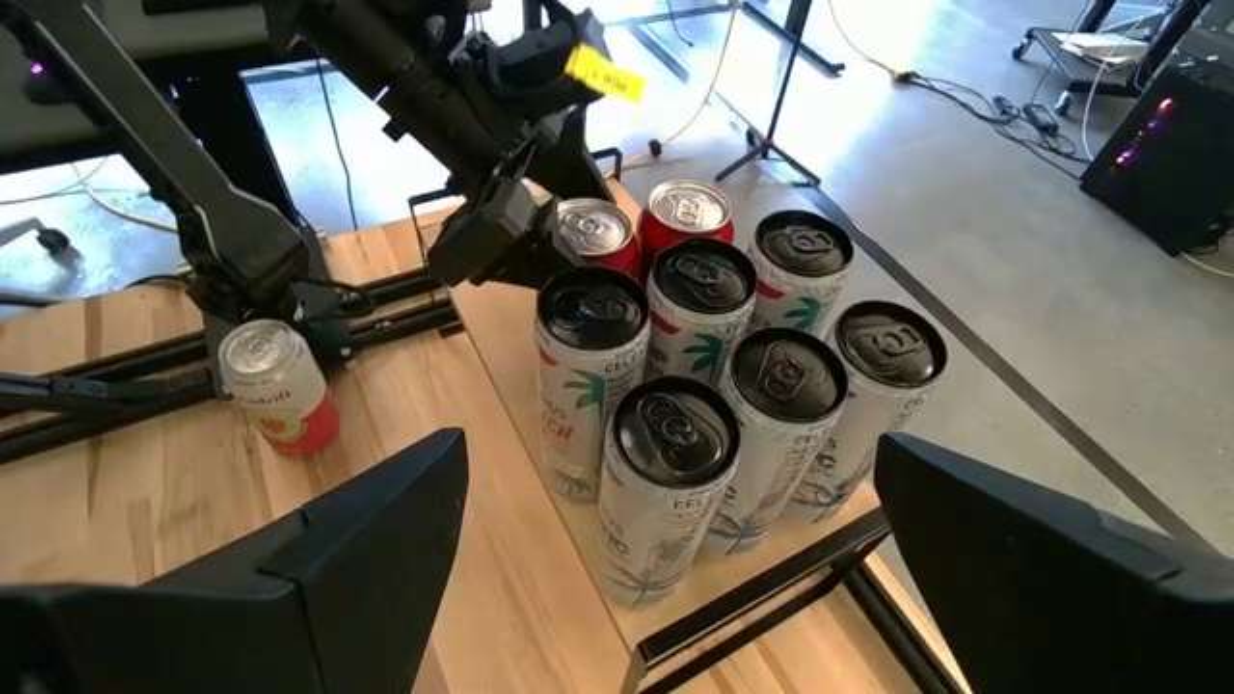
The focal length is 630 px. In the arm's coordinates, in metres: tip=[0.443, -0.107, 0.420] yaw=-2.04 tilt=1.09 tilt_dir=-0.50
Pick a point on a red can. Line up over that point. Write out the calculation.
Red can: at (687, 213)
Going straight down, the gripper lands: below the image
Error right in the image ≈ 0.036 m
Error up in the image ≈ 0.275 m
Image right, in the arm's axes = (cos(yaw), sin(yaw)) = (cos(-2.04), sin(-2.04)) = (-0.452, -0.892)
Image up, in the arm's axes = (-sin(yaw), cos(yaw)) = (0.892, -0.452)
Move = error right × image right + error up × image up = 0.036 × (-0.452, -0.892) + 0.275 × (0.892, -0.452) = (0.229, -0.156) m
Goal = tip + move = (0.443, -0.107) + (0.229, -0.156) = (0.672, -0.263) m
Length of the move = √(0.229² + (-0.156)²) = 0.277 m
Lined up already (within 0.02 m)? 0.277 ≥ 0.02, so no
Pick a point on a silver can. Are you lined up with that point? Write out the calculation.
Silver can: at (889, 344)
Going straight down, the gripper lands: below the image
Error right in the image ≈ 0.123 m
Error up in the image ≈ 0.143 m
Image right, in the arm's axes = (cos(yaw), sin(yaw)) = (cos(-2.04), sin(-2.04)) = (-0.452, -0.892)
Image up, in the arm's axes = (-sin(yaw), cos(yaw)) = (0.892, -0.452)
Move = error right × image right + error up × image up = 0.123 × (-0.452, -0.892) + 0.143 × (0.892, -0.452) = (0.072, -0.174) m
Goal = tip + move = (0.443, -0.107) + (0.072, -0.174) = (0.515, -0.281) m
Length of the move = √(0.072² + (-0.174)²) = 0.188 m
Lined up (within 0.02 m)? 0.188 ≥ 0.02, so no
